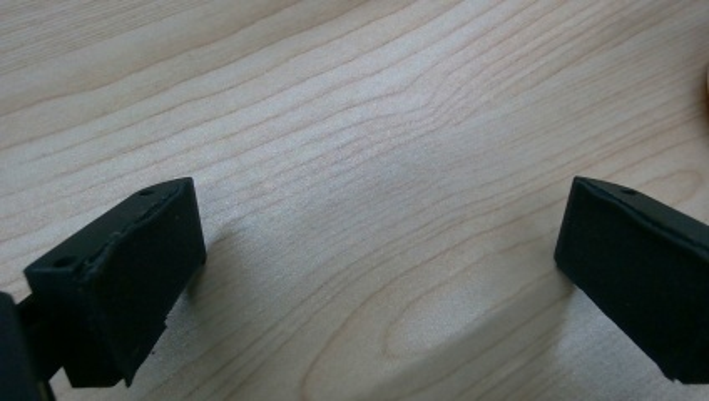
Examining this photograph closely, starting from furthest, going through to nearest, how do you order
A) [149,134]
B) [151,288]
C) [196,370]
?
[149,134]
[196,370]
[151,288]

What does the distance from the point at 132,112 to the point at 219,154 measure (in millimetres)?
32

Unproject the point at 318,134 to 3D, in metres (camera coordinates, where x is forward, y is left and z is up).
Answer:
(0.110, 0.011, 0.020)

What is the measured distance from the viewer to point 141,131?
4.29 inches

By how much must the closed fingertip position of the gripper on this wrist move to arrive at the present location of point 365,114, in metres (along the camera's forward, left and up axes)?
(0.001, 0.007, 0.029)

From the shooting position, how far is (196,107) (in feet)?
0.369

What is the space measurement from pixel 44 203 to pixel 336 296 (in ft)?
0.280

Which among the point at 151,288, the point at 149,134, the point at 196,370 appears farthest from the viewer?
the point at 149,134

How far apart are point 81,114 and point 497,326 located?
0.441ft

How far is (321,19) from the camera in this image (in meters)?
0.127

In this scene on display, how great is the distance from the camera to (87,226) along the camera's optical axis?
0.202 ft

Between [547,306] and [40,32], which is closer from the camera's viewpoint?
[547,306]

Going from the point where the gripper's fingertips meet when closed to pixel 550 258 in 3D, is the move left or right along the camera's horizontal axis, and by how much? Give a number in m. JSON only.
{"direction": "right", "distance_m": 0.042}

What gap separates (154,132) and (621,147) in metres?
0.141

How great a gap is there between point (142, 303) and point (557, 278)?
0.095 meters

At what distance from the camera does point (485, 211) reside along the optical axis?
0.101 metres

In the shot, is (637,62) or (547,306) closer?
(547,306)

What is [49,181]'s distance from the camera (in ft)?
0.336

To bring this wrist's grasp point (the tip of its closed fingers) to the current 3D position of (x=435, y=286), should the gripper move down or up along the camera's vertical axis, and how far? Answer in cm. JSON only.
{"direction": "down", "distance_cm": 2.0}

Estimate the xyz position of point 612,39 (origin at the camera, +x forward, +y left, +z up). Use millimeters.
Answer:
(125, -90, 56)

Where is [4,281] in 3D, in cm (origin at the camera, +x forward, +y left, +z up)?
(9.2, 8.9, -2.1)

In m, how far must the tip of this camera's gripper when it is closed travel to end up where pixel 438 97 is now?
0.039

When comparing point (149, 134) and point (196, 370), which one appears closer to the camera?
point (196, 370)

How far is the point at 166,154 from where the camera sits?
106 millimetres

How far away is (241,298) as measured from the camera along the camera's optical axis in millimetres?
92

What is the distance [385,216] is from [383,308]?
0.080 feet

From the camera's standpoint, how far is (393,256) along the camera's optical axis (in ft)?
0.316
